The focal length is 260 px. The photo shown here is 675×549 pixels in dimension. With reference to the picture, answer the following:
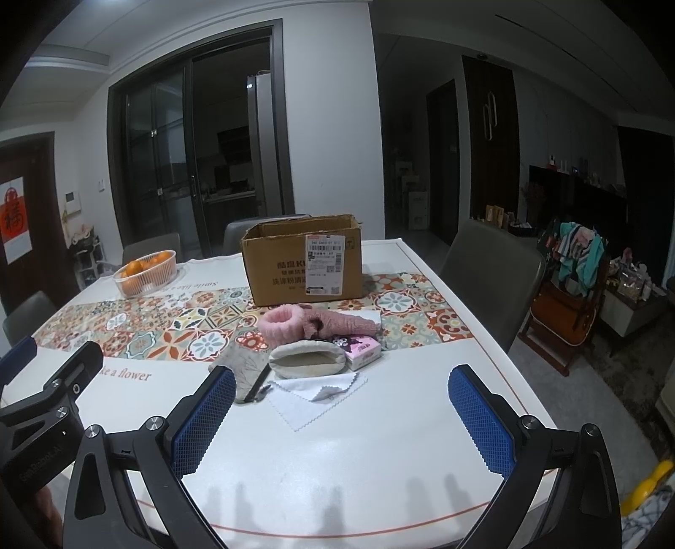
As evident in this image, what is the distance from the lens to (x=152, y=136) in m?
1.34

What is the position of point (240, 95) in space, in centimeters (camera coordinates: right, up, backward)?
(-142.6, 274.6, -269.5)

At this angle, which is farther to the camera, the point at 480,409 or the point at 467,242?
the point at 467,242

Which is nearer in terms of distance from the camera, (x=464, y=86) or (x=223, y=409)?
(x=223, y=409)

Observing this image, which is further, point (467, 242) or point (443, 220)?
point (443, 220)

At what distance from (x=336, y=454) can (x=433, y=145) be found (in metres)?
3.75

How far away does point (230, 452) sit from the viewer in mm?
238

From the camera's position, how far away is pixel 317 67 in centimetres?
117.9

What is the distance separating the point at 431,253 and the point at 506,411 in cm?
297.2

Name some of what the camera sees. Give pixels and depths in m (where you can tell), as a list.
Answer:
- cream pouch [308, 358]: 0.353 m
- pink fluffy band [282, 324]
- open cardboard box [303, 266]: 0.496 m
- white cloth [314, 396]: 0.309 m
- grey zip pouch [247, 369]: 0.349 m
- pink tissue pack [364, 352]: 0.354 m

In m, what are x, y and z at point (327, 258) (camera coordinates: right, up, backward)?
(-0.026, 0.061, -0.492)

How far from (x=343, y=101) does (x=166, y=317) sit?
1.53m

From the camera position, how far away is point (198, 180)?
1564 millimetres

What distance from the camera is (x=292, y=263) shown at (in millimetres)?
492

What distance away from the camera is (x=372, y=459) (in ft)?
0.77

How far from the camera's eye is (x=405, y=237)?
3431 millimetres

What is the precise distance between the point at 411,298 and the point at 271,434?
1.237ft

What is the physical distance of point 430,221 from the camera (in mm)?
3586
